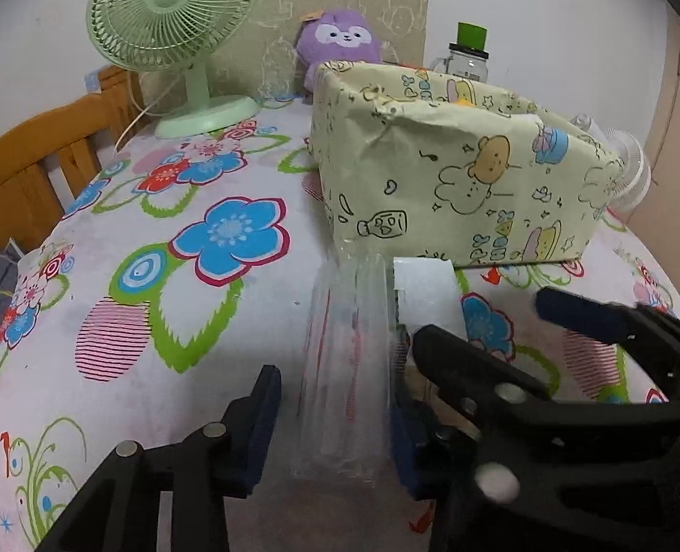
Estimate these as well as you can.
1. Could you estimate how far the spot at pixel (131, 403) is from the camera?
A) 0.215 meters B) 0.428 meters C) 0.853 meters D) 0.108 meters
D
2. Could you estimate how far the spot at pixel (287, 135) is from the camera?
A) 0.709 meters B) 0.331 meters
B
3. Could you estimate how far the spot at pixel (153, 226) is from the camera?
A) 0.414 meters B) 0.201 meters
B
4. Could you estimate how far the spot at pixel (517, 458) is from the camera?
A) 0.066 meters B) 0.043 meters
B
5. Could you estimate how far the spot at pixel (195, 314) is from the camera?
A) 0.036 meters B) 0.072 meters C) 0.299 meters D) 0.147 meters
D
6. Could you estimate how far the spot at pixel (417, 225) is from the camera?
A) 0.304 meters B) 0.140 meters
B
